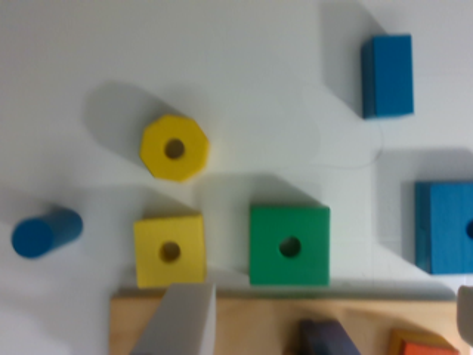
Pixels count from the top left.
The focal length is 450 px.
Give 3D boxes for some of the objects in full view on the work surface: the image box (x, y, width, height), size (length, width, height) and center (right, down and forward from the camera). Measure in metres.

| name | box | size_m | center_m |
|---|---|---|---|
| blue square block | [361, 36, 53, 82] | [0.059, 0.032, 0.028] | [0.114, -0.075, 0.350] |
| yellow octagonal block | [140, 115, 70, 67] | [0.048, 0.047, 0.031] | [-0.046, -0.022, 0.349] |

